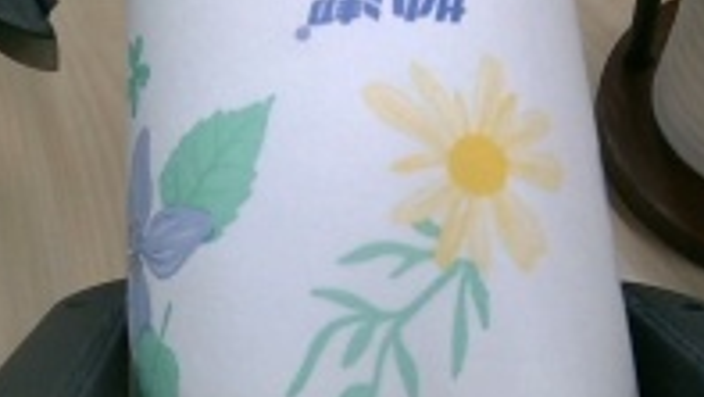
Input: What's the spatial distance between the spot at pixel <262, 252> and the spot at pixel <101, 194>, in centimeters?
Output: 19.4 cm
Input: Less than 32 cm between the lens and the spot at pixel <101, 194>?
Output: Yep
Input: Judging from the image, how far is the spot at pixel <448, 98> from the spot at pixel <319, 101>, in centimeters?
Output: 1.0 cm
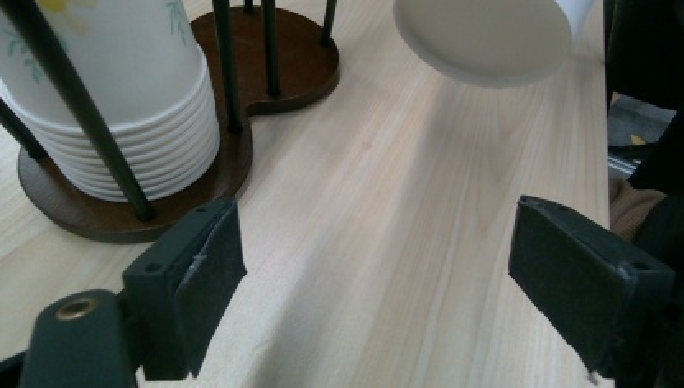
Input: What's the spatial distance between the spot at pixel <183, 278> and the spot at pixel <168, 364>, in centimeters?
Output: 1.6 cm
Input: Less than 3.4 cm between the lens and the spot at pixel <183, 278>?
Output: Nope
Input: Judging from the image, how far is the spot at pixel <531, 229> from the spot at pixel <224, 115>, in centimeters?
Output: 16.5 cm
